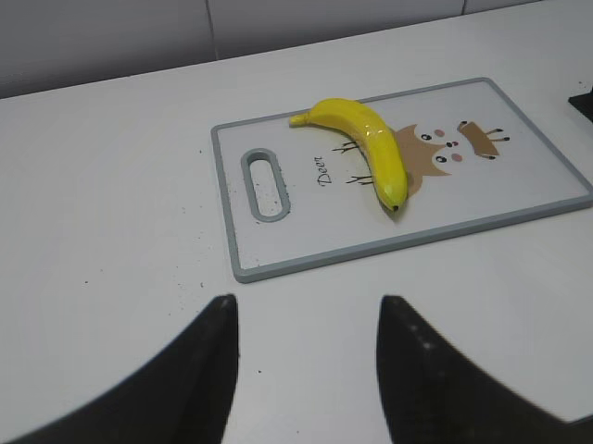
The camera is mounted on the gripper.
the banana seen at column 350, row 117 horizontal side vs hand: right
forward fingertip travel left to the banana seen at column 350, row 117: 39.5 centimeters
